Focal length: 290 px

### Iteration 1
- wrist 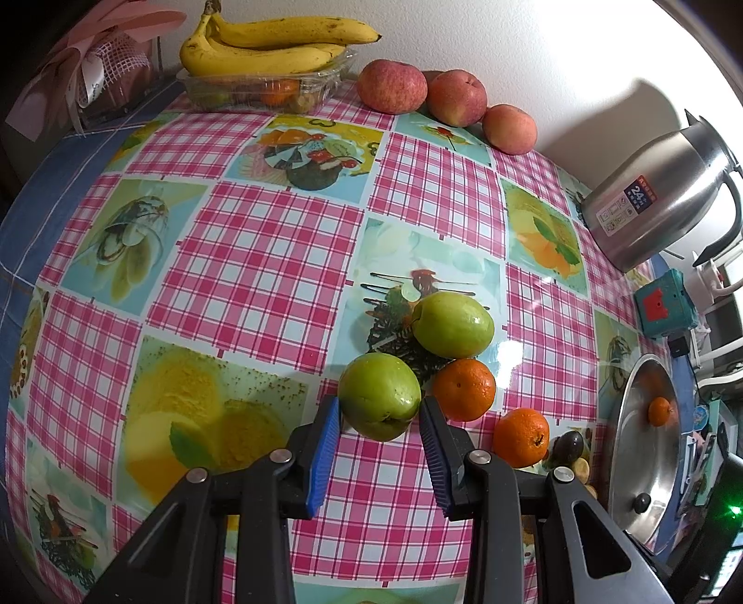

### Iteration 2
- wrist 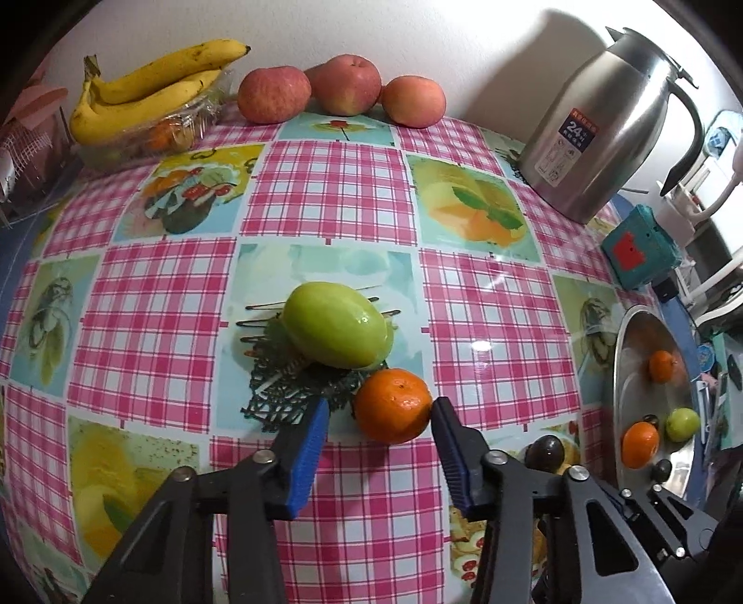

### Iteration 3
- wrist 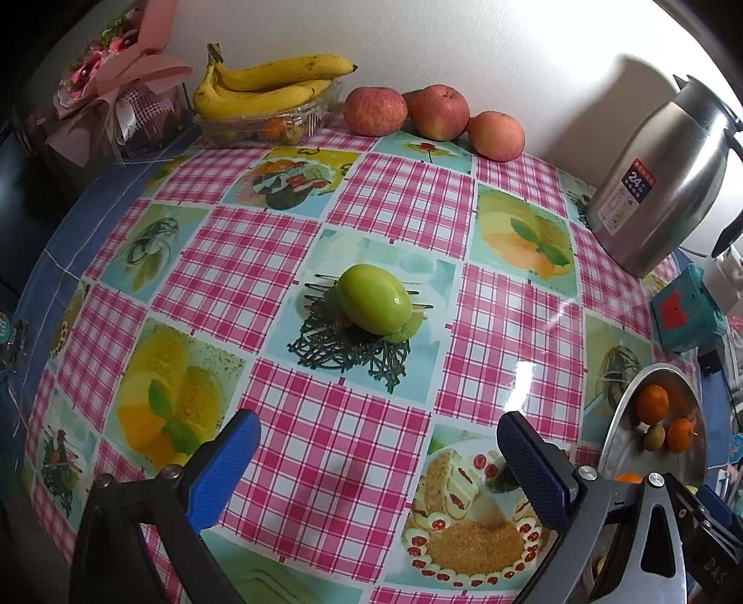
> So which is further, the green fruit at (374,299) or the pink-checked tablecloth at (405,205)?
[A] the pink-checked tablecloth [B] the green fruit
[A]
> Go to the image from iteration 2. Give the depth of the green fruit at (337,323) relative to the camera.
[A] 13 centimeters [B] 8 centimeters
[A]
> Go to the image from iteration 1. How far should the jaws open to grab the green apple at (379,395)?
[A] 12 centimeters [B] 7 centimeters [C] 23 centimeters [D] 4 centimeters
[D]
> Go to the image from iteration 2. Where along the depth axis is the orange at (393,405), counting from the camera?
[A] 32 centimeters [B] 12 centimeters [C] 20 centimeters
[B]
